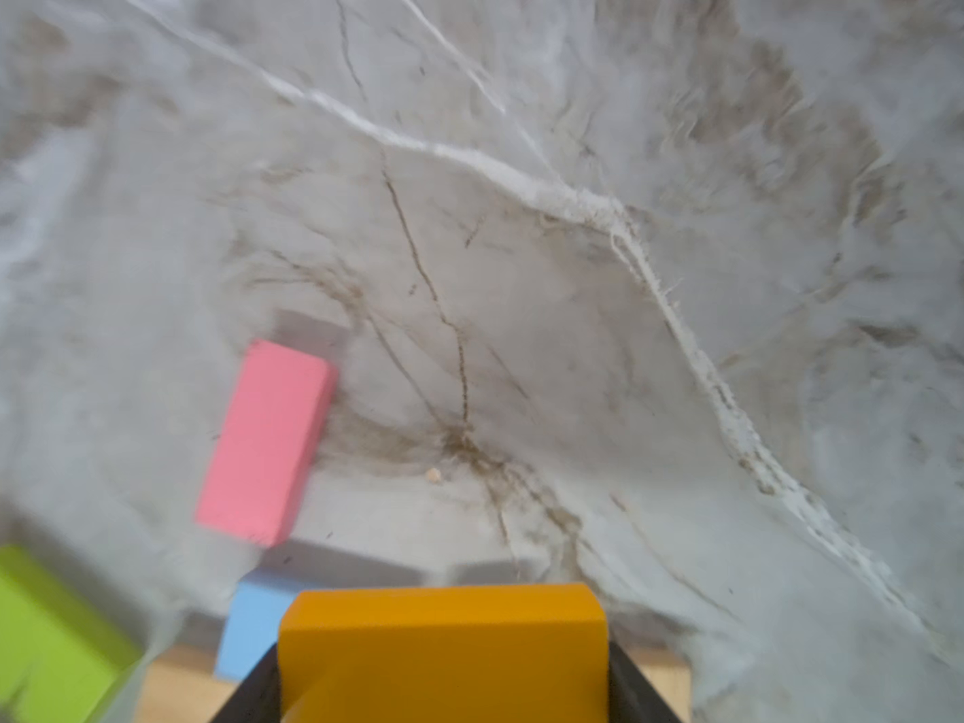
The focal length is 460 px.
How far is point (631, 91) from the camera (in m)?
0.175
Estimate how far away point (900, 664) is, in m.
0.161
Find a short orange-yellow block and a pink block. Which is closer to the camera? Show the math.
Short orange-yellow block: at (442, 683), depth ≈ 8.1 cm
Pink block: at (266, 442), depth ≈ 14.9 cm
Depths: 8.1 < 14.9
Closer to the camera: short orange-yellow block
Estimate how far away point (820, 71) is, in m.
0.177
